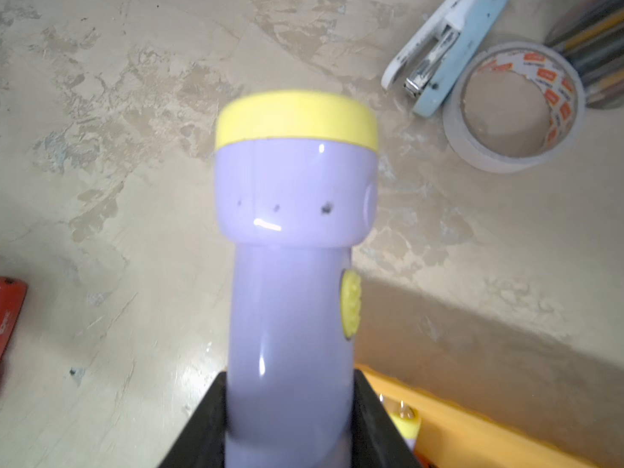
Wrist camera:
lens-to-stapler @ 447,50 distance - 235 millimetres.
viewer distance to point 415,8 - 266 millimetres.
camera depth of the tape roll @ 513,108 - 255 millimetres.
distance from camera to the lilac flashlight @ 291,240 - 72 millimetres.
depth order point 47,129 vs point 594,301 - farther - Point 47,129.
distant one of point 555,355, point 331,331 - Point 555,355.
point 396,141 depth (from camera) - 259 millimetres.
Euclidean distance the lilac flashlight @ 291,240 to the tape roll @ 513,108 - 271 millimetres.
